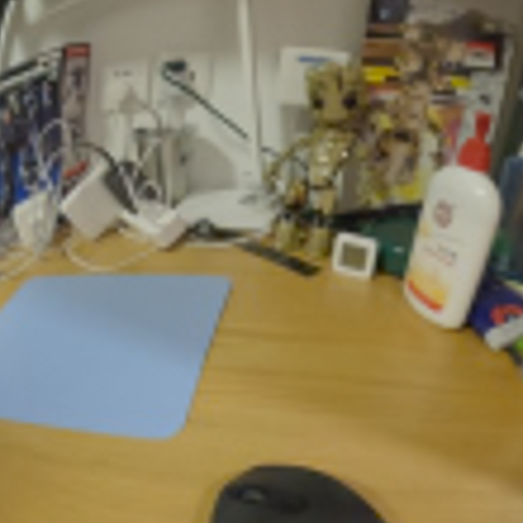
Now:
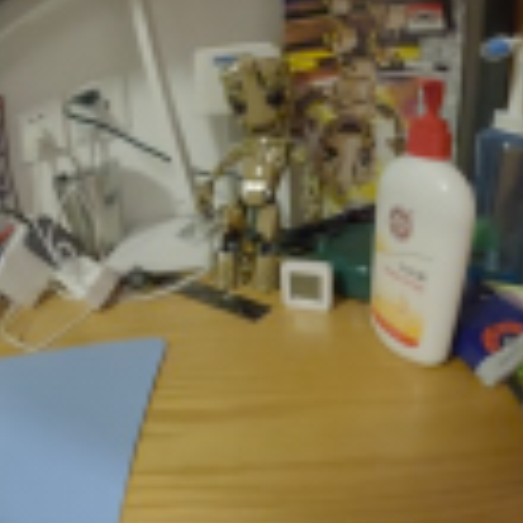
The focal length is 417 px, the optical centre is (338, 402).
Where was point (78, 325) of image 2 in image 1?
[145, 258]
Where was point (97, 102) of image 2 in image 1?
[183, 71]
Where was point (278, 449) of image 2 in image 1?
[327, 366]
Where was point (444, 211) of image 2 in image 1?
[478, 209]
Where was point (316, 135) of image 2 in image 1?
[373, 138]
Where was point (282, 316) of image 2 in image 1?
[331, 277]
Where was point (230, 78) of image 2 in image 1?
[315, 76]
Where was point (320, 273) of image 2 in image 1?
[368, 247]
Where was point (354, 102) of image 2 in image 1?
[409, 116]
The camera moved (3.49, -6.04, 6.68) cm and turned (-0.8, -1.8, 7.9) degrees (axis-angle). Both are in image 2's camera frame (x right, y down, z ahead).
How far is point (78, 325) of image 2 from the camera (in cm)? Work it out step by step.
In image 1: (145, 258)
Lens distortion: too large to triangulate
Depth ~ 35.7 cm
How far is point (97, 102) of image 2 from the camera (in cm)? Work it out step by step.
In image 1: (183, 71)
Lens distortion: too large to triangulate
Depth ~ 34.3 cm
